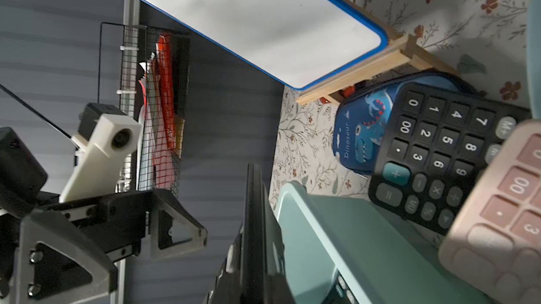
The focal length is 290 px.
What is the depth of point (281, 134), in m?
0.735
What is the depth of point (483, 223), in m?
0.199
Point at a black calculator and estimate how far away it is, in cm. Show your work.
Position in the image: (446, 132)
Edge pixels: (412, 220), (469, 94)
Span in the image = √((469 − 412)² + (220 − 94)²) = 138 px
Physical span ≈ 11.8 cm
Depth = focal length × physical span ÷ span in the image = 290 × 11.8 ÷ 138 = 24.8 cm
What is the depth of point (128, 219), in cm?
28.2
